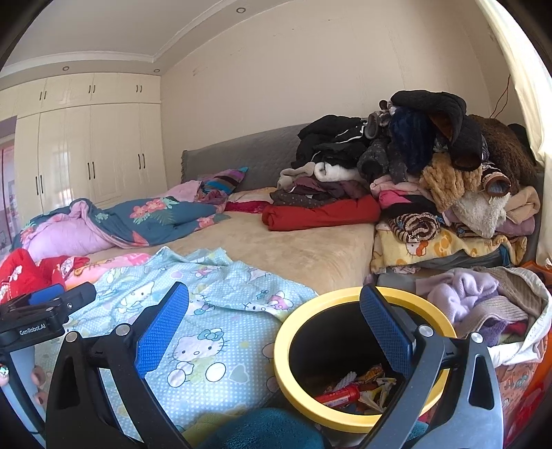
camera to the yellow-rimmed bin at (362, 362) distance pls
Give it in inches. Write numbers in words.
Fourteen inches
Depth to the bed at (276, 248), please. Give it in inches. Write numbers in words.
Twenty-eight inches
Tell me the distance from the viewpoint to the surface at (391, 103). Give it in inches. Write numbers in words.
Thirty-one inches
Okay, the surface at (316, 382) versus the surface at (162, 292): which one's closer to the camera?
The surface at (316, 382)
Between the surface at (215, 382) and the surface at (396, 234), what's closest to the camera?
The surface at (215, 382)
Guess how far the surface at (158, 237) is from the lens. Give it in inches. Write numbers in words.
Thirty-six inches
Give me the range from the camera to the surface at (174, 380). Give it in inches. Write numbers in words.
Eight inches
